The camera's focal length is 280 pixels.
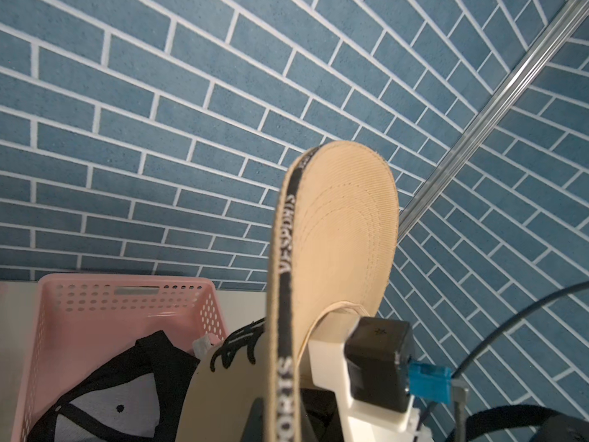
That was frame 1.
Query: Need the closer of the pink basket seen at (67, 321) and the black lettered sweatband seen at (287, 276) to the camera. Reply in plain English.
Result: Between the pink basket seen at (67, 321) and the black lettered sweatband seen at (287, 276), the one closer to the camera is the black lettered sweatband.
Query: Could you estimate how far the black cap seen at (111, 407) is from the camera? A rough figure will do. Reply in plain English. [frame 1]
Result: The black cap seen at (111, 407) lies at roughly 0.34m from the camera.
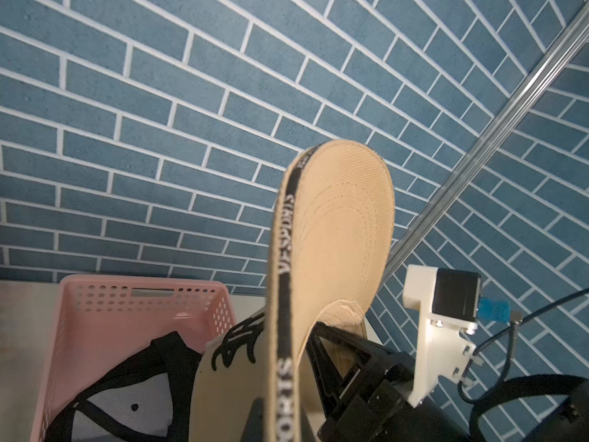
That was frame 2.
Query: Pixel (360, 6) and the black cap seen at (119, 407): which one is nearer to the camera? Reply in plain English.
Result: When pixel (360, 6) and the black cap seen at (119, 407) are compared by distance to the camera, the closer is the black cap seen at (119, 407).
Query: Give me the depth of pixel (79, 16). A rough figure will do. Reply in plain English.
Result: From the lens, pixel (79, 16) is about 0.30m away.
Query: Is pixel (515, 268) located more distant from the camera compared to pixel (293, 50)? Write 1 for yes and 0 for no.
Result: 1
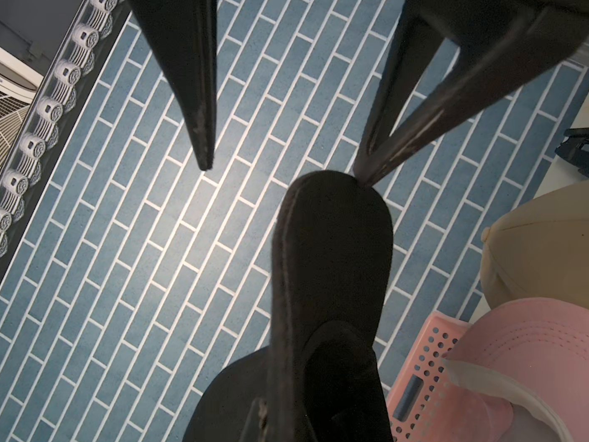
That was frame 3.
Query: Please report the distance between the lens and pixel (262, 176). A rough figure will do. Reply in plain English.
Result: The camera sees pixel (262, 176) at a depth of 0.53m.
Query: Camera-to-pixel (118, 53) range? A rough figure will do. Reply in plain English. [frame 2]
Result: The z-distance from the camera to pixel (118, 53) is 0.33m.
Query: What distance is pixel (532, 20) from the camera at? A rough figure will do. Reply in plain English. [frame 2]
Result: Along the camera's viewing axis, pixel (532, 20) is 0.54m out.
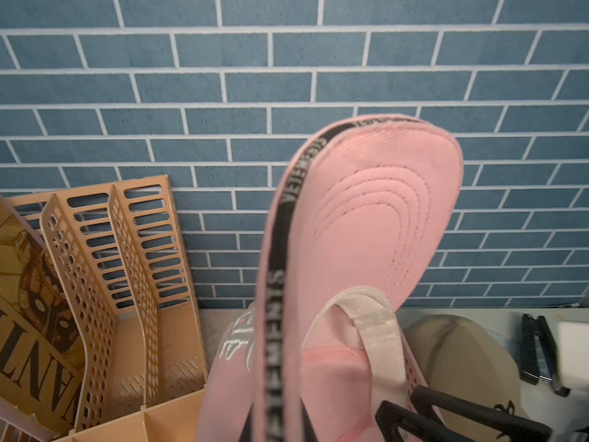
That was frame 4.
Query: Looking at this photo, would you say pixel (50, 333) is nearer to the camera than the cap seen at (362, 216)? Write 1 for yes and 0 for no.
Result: 0
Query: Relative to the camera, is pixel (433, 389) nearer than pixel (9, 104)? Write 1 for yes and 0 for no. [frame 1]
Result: 1
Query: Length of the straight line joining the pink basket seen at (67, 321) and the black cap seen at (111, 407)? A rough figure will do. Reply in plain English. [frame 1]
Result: A straight line from the pink basket seen at (67, 321) to the black cap seen at (111, 407) would be 0.15m long.
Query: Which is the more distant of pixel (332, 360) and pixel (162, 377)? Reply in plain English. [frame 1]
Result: Of pixel (332, 360) and pixel (162, 377), the more remote from the camera is pixel (162, 377).
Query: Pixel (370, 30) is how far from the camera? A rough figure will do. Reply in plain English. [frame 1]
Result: Relative to the camera, pixel (370, 30) sits at a depth of 0.44m.
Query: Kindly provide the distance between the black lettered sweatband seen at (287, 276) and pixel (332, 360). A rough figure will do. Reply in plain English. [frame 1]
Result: The actual distance between the black lettered sweatband seen at (287, 276) and pixel (332, 360) is close to 0.08m.
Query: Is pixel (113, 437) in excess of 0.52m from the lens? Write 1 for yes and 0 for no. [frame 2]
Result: 0
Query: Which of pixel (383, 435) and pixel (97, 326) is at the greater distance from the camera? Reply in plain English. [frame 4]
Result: Of the pair pixel (383, 435) and pixel (97, 326), the one farther out is pixel (97, 326).
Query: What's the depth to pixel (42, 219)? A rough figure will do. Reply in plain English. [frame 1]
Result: Pixel (42, 219) lies at roughly 0.39m from the camera.
